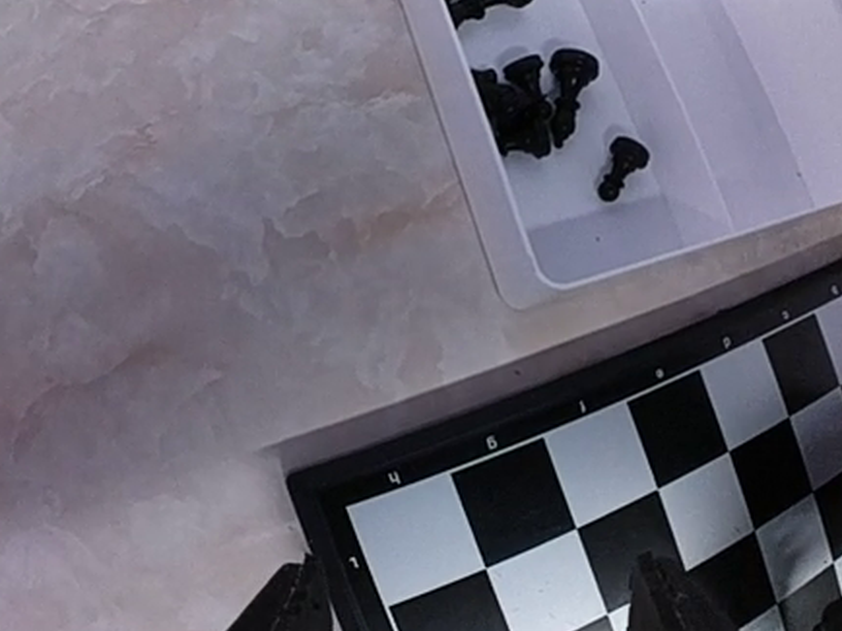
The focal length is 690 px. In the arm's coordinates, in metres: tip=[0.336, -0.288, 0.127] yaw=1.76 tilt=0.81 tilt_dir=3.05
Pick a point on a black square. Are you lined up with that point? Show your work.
Black square: pixel (513, 496)
Spot straight below the gripper: (380, 534)
Gap right in the picture ~ 0.040 m
Gap up in the picture ~ 0.011 m
Picture right, in the arm's axes = (cos(yaw), sin(yaw)) = (cos(1.76), sin(1.76)) = (-0.188, 0.982)
Picture up, in the arm's axes = (-sin(yaw), cos(yaw)) = (-0.982, -0.188)
Move = gap right * picture right + gap up * picture up = 0.040 * (-0.188, 0.982) + 0.011 * (-0.982, -0.188) = (-0.018, 0.037) m
Target = tip + move = (0.336, -0.288) + (-0.018, 0.037) = (0.318, -0.251) m
Length of the move = sqrt((-0.018)**2 + 0.037**2) = 0.041 m
Lined up (within 0.02 m)? 0.041 >= 0.02, so no
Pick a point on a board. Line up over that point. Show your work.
Board: pixel (753, 447)
Spot straight below the gripper: (380, 534)
Gap right in the picture ~ 0.132 m
Gap up in the picture ~ 0.020 m
Picture right, in the arm's axes = (cos(yaw), sin(yaw)) = (cos(1.76), sin(1.76)) = (-0.188, 0.982)
Picture up, in the arm's axes = (-sin(yaw), cos(yaw)) = (-0.982, -0.188)
Move = gap right * picture right + gap up * picture up = 0.132 * (-0.188, 0.982) + 0.020 * (-0.982, -0.188) = (-0.044, 0.126) m
Target = tip + move = (0.336, -0.288) + (-0.044, 0.126) = (0.292, -0.162) m
Length of the move = sqrt((-0.044)**2 + 0.126**2) = 0.133 m
Already lined up (within 0.02 m)? 0.133 >= 0.02, so no
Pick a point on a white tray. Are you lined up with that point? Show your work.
White tray: pixel (753, 37)
Spot straight below the gripper: (380, 534)
Gap right in the picture ~ 0.177 m
Gap up in the picture ~ 0.211 m
Picture right, in the arm's axes = (cos(yaw), sin(yaw)) = (cos(1.76), sin(1.76)) = (-0.188, 0.982)
Picture up, in the arm's axes = (-sin(yaw), cos(yaw)) = (-0.982, -0.188)
Move = gap right * picture right + gap up * picture up = 0.177 * (-0.188, 0.982) + 0.211 * (-0.982, -0.188) = (-0.240, 0.134) m
Target = tip + move = (0.336, -0.288) + (-0.240, 0.134) = (0.096, -0.154) m
Length of the move = sqrt((-0.240)**2 + 0.134**2) = 0.275 m
Lined up (within 0.02 m)? 0.275 >= 0.02, so no
